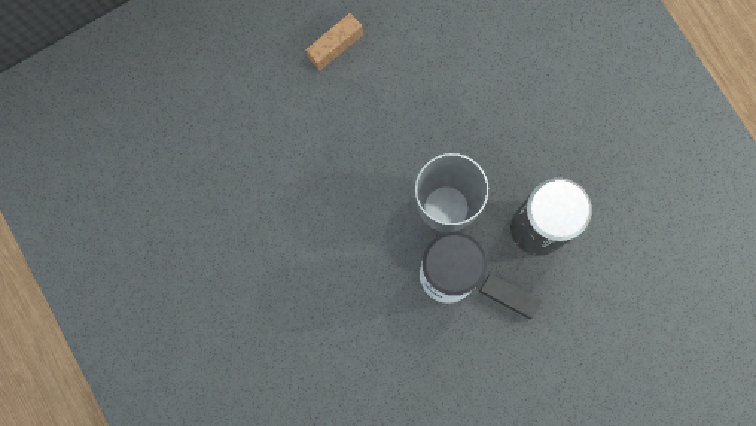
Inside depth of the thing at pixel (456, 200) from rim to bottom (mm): 101 mm
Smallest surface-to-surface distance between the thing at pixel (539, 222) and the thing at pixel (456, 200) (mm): 40 mm
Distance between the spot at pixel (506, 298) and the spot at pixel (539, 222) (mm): 123 mm
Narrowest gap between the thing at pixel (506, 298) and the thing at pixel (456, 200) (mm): 61 mm
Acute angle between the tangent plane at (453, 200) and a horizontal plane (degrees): 1 deg
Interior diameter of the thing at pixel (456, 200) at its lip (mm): 74 mm
